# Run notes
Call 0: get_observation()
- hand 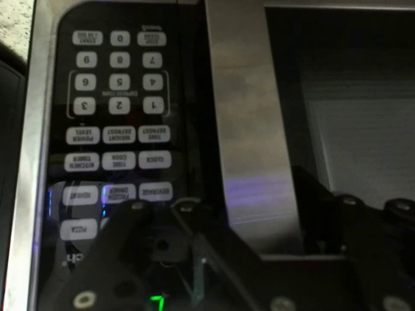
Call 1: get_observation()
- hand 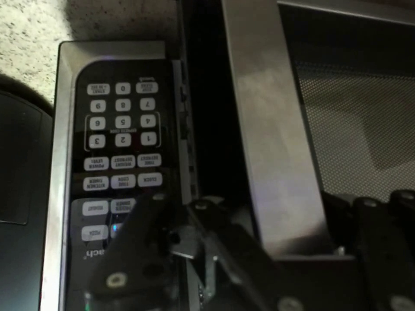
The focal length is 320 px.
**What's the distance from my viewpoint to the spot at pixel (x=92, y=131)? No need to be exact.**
0.24 m

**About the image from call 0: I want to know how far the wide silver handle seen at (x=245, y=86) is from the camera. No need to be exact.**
0.15 m

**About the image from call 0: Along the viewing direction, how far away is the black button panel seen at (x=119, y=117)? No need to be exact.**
0.18 m

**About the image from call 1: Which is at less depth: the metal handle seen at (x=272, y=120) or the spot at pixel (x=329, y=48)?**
The metal handle seen at (x=272, y=120)

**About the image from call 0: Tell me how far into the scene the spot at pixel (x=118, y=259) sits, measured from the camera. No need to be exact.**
0.09 m

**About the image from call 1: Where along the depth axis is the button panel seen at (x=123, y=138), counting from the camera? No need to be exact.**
0.24 m

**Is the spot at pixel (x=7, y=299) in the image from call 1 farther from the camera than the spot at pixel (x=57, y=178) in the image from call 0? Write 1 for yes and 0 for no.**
1

